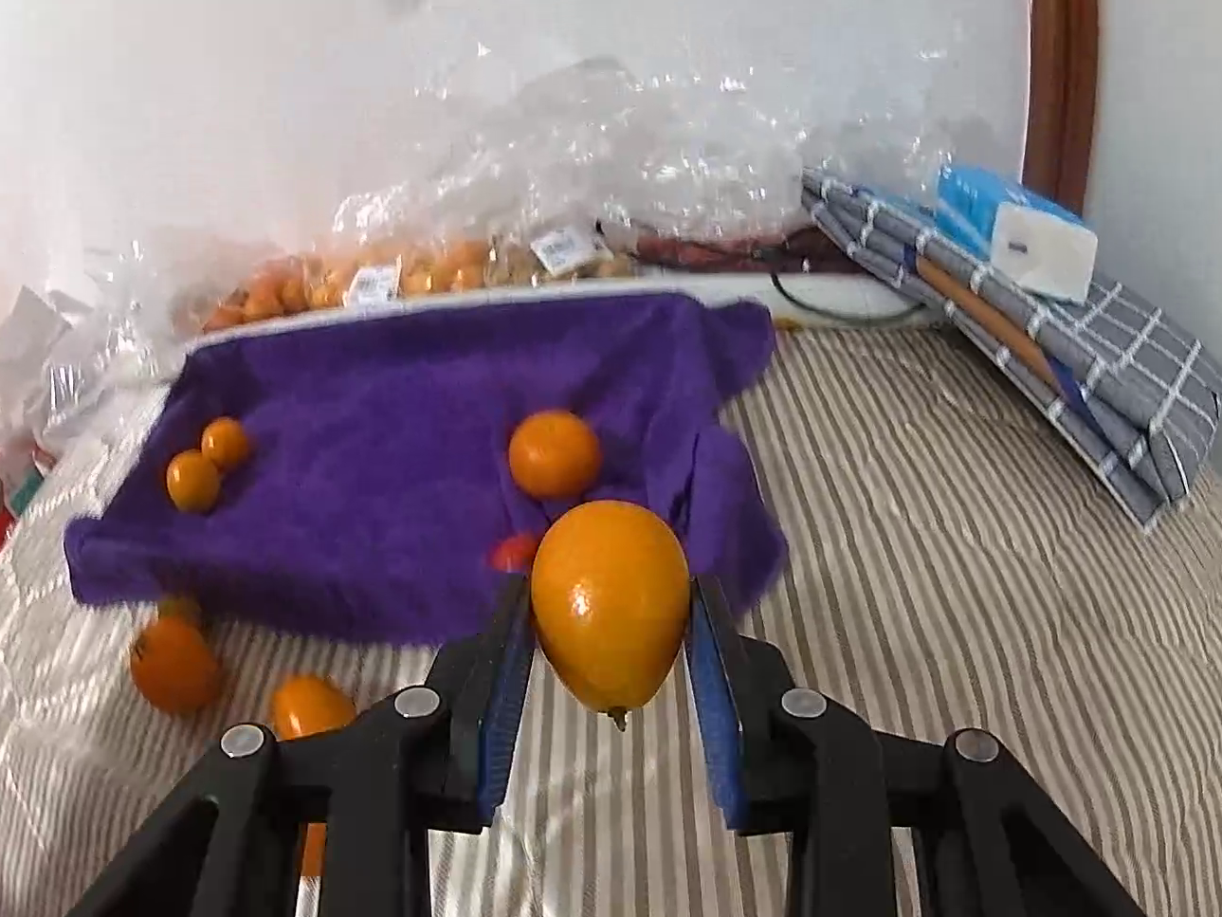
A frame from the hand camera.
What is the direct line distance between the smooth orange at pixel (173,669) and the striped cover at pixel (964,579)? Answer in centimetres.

~33.0 centimetres

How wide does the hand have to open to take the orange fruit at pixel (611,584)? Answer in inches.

~1.3 inches

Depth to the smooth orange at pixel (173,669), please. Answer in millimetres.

~174 millimetres

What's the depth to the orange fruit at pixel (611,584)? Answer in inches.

~4.1 inches

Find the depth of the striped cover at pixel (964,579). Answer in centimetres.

~21.0 centimetres

